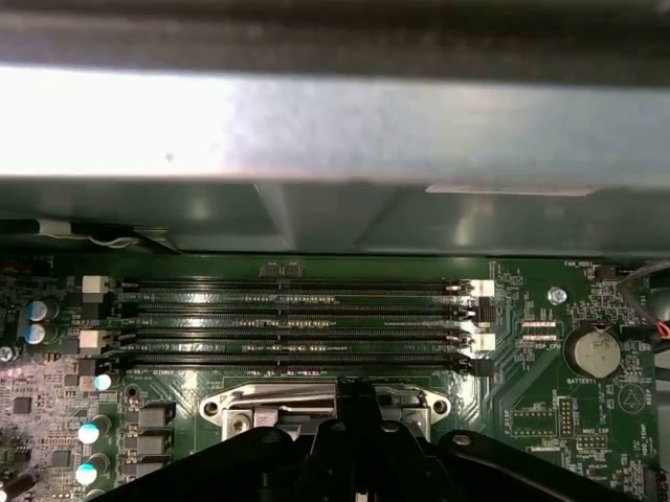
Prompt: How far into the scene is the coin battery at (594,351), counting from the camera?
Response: About 17.4 cm

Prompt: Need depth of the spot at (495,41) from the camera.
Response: About 2.7 cm

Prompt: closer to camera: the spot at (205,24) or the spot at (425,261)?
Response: The spot at (205,24)

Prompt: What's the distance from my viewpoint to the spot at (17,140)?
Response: About 2.5 cm

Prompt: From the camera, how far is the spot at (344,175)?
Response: About 2.6 cm

